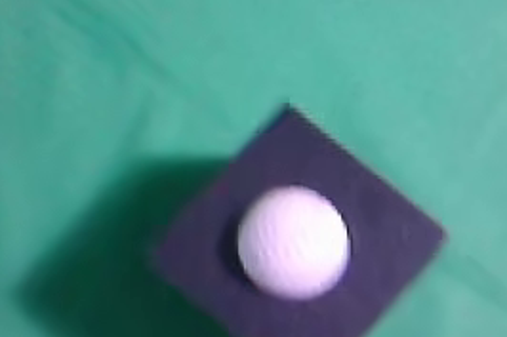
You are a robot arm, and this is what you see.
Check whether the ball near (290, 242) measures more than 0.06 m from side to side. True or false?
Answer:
False
